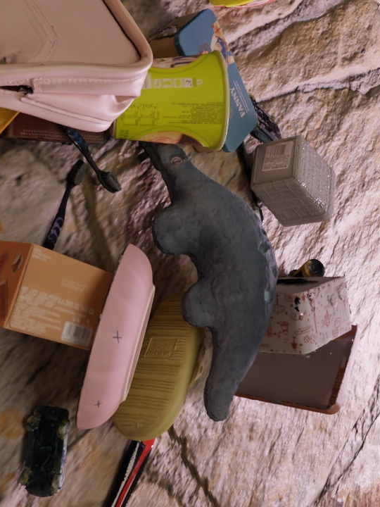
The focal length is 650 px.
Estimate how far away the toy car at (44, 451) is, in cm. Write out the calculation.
Endpoints: (49, 405), (39, 497)
Actual size ~ 9.4 cm
Size in pixels = sqrt((49 - 39)**2 + (497 - 405)**2) = 93 px
Distance = focal length * actual size / size in pixels = 650 * 9.4 / 93 = 65.7 cm
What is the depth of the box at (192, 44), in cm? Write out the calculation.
Endpoints: (178, 17), (232, 150)
Actual size ~ 18.5 cm
Size in pixels = sqrt((232 - 178)**2 + (150 - 17)**2) = 144 px
Distance = focal length * actual size / size in pixels = 650 * 18.5 / 144 = 83.5 cm
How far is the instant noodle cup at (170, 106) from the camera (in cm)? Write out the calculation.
Endpoints: (115, 121), (228, 121)
Actual size ~ 12.6 cm
Size in pixels = 228 - 115 = 113 px
Distance = focal length * actual size / size in pixels = 650 * 12.6 / 113 = 72.5 cm
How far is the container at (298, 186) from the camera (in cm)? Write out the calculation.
Endpoints: (293, 136), (293, 226)
Actual size ~ 13.2 cm
Size in pixels = 226 - 136 = 90 px
Distance = focal length * actual size / size in pixels = 650 * 13.2 / 90 = 95.3 cm
